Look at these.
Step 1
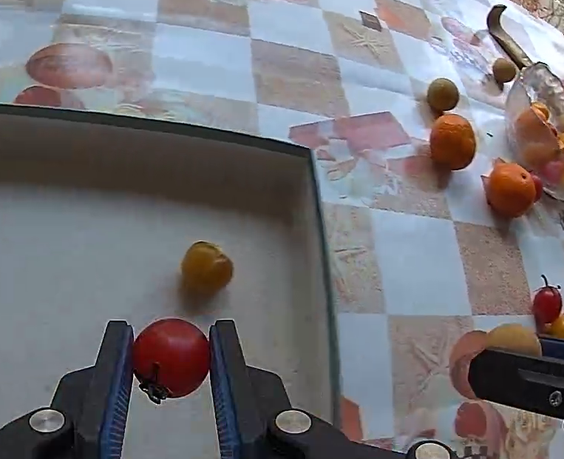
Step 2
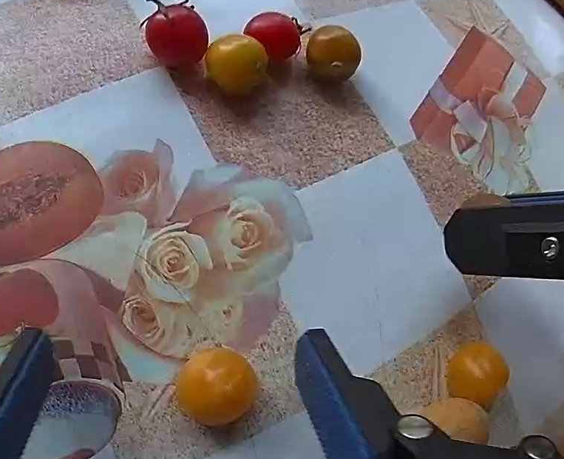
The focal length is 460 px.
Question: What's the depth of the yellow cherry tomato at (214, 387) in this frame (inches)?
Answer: Approximately 4.5 inches

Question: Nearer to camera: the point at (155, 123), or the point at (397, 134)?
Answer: The point at (155, 123)

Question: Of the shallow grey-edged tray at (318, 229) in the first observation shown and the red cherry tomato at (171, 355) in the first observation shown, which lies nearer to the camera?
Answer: The red cherry tomato

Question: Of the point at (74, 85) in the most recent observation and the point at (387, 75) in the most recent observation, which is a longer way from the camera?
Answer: The point at (387, 75) in the most recent observation

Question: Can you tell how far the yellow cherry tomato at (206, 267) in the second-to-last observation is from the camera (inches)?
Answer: Approximately 7.4 inches

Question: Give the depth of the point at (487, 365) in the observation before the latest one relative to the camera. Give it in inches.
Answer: Approximately 5.9 inches

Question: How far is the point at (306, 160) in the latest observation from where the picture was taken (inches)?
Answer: Approximately 6.2 inches

